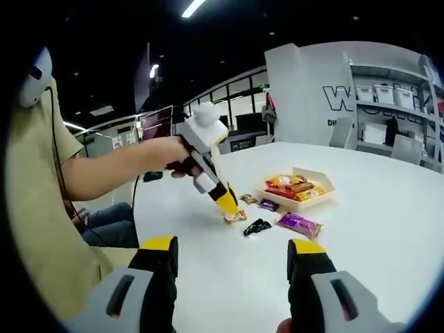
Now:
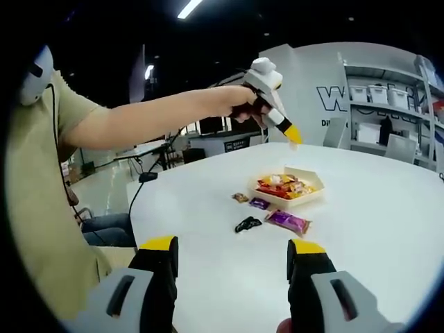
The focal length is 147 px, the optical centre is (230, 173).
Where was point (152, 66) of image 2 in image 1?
[157, 65]
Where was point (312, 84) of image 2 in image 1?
[318, 83]
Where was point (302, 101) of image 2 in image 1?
[308, 101]
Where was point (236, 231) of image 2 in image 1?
[245, 234]
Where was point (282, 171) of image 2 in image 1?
[291, 171]
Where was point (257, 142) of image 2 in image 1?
[263, 142]
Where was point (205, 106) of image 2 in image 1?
moved
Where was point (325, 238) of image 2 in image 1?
[336, 242]
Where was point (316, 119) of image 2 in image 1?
[322, 119]
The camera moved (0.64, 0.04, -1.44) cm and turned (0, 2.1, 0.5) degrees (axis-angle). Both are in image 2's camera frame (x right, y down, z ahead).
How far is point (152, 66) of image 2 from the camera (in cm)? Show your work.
Match in image 1: (157, 65)
Lens distortion: too large to triangulate
Depth by eye ≈ 208.1 cm
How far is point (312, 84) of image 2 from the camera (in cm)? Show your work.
Match in image 1: (318, 83)
Lens distortion: too large to triangulate
Depth by eye ≈ 189.8 cm
